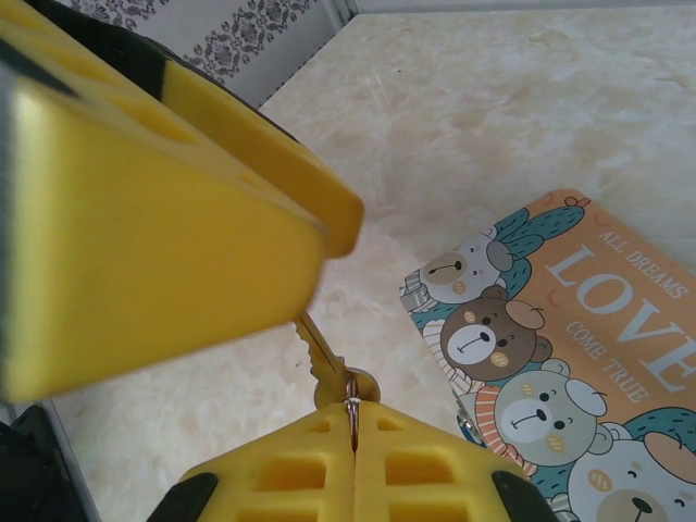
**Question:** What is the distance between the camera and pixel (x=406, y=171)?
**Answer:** ~44.5 cm

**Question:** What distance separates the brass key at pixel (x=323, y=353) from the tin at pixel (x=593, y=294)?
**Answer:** ~16.6 cm

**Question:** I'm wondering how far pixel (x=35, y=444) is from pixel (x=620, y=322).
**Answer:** ~50.3 cm

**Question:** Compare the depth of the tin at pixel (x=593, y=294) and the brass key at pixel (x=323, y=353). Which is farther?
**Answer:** The tin

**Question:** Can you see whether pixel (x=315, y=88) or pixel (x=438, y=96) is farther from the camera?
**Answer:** Pixel (x=315, y=88)

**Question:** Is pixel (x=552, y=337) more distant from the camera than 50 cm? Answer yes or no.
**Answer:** No

